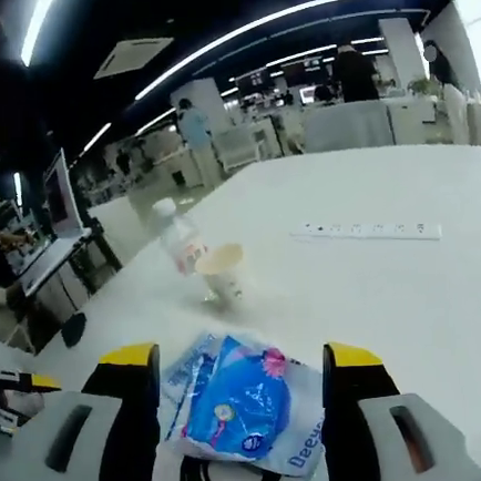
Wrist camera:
Assuming identical actual sizes, which would cover more pixels: the blue pouch at (238, 415) or the paper cup at (218, 265)?
the blue pouch

Using a heat-style depth colormap where near is light and far is dark, would the paper cup at (218, 265) or the blue pouch at (238, 415) be the lighter patch? Answer the blue pouch at (238, 415) or the paper cup at (218, 265).
the blue pouch

